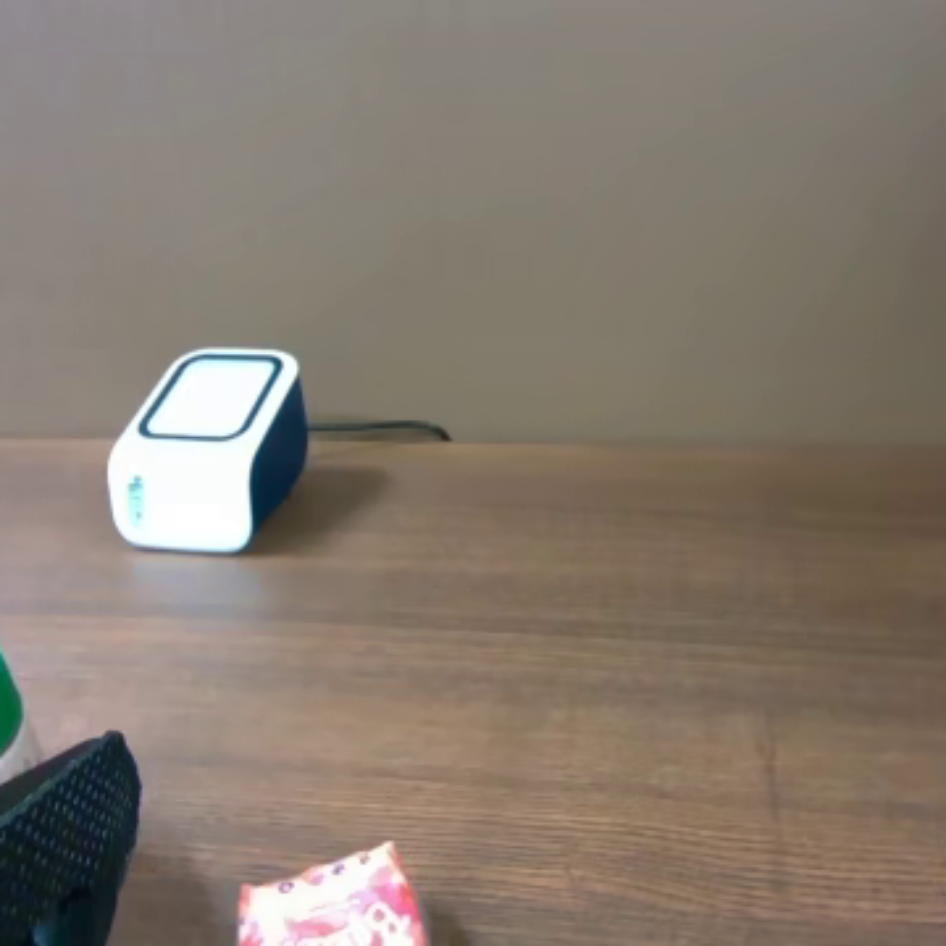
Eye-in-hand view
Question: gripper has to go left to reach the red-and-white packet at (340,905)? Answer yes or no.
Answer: yes

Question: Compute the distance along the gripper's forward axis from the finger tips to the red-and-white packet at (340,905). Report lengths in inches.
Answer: 4.1

